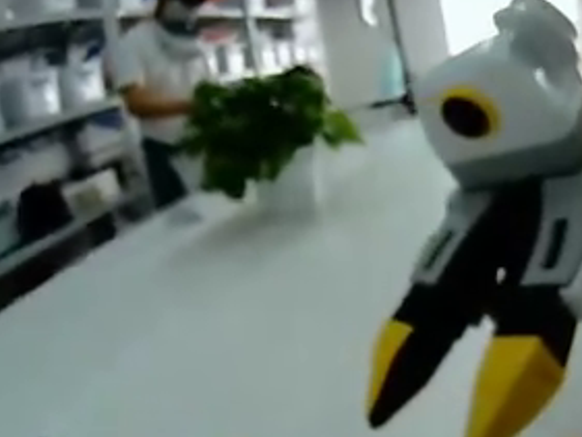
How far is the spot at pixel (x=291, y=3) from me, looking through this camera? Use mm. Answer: 4066
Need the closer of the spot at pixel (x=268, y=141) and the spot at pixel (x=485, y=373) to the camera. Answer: spot at pixel (x=485, y=373)
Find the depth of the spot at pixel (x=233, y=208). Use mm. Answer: 1100
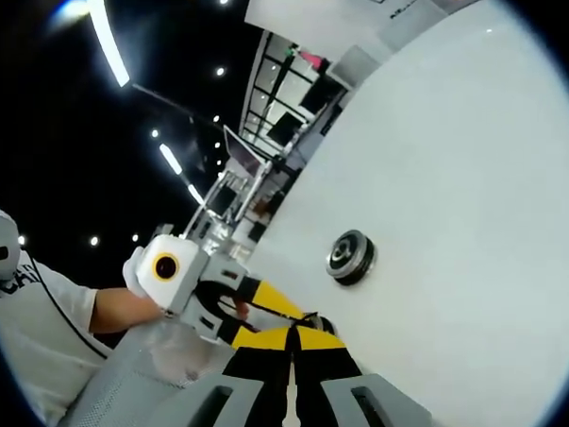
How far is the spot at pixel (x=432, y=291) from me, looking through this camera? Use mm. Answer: 80
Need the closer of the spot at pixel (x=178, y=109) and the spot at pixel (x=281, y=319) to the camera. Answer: spot at pixel (x=281, y=319)
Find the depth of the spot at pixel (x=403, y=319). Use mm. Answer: 86
